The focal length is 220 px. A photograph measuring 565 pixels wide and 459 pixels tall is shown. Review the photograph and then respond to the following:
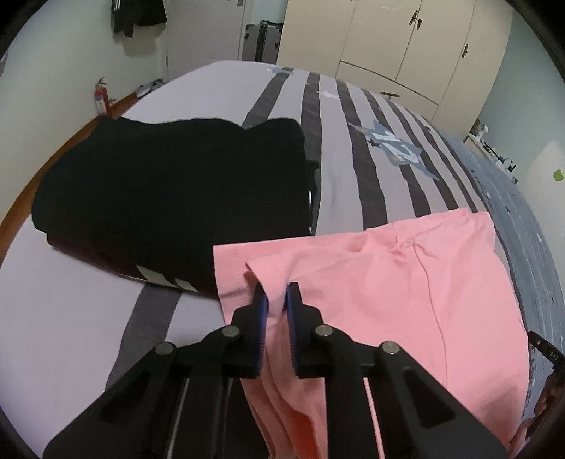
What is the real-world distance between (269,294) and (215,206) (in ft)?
0.230

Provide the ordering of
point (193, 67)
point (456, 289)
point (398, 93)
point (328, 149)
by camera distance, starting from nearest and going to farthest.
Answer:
point (456, 289)
point (328, 149)
point (398, 93)
point (193, 67)

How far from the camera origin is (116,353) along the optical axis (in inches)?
4.50

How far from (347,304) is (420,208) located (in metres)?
0.226

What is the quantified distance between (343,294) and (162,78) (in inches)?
97.55

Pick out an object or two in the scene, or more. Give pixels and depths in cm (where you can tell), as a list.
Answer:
- folded black garment [170,198]: 14.0 cm
- striped bed sheet [339,141]: 33.8 cm
- fire extinguisher [101,97]
- pink garment [388,293]: 16.4 cm
- cream wardrobe [396,42]

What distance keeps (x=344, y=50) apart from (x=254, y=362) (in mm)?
1515

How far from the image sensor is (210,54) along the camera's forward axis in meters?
1.411

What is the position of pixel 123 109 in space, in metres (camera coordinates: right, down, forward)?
(-1.254, -0.996, 1.235)

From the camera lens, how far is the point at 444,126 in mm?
1120

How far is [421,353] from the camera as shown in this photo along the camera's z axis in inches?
5.49

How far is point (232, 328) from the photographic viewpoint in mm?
78

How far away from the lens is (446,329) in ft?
0.510

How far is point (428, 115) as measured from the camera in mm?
1110

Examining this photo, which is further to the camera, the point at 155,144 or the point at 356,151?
the point at 356,151

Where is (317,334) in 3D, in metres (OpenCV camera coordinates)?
(0.015, 0.039, 0.075)

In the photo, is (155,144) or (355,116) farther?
(355,116)

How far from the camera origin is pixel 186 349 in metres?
0.068
